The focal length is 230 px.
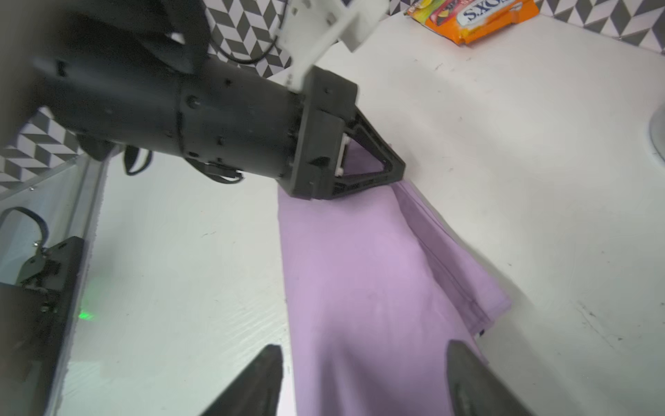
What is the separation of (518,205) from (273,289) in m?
0.233

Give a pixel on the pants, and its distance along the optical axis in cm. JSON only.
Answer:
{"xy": [360, 270], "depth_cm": 15.2}

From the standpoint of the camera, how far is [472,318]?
0.521ft

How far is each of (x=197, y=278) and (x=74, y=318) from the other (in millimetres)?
148

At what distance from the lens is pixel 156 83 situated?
10.7cm

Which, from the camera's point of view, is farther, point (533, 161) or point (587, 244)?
point (533, 161)

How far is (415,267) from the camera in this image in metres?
0.147

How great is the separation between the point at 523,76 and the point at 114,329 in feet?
1.731

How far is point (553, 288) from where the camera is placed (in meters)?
0.168

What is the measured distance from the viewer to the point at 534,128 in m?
0.240

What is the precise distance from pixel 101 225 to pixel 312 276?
0.354m

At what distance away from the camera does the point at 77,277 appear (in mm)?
280

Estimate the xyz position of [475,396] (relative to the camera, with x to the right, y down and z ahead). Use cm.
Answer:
(4.0, 5.0, 6.8)

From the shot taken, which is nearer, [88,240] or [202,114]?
[202,114]

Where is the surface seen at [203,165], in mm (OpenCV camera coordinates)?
(-82, -27, 140)

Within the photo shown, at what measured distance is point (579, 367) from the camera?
0.475 ft

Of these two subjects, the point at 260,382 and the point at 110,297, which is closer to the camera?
the point at 260,382

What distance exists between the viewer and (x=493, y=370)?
0.498 feet
